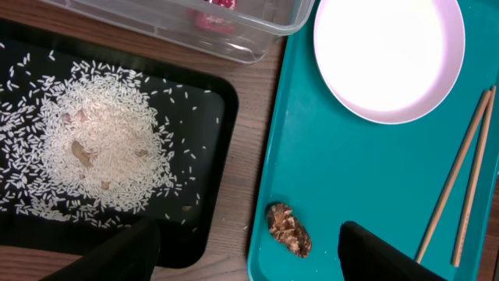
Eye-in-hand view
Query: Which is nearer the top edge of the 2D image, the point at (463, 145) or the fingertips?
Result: the point at (463, 145)
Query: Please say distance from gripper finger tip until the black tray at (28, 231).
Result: 0.268 m
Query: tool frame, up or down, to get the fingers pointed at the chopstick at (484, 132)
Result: down
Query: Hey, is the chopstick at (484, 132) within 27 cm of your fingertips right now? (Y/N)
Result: N
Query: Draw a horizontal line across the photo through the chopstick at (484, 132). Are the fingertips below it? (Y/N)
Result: Y
